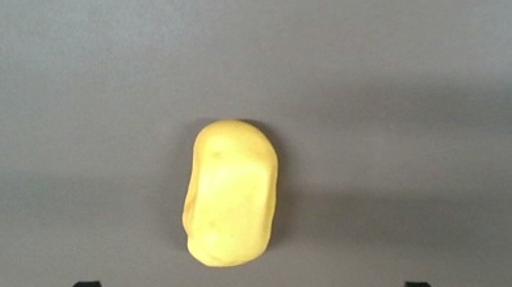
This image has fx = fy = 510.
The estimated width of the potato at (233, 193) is 51 mm.
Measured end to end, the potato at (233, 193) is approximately 84 mm.
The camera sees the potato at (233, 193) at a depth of 284 mm.
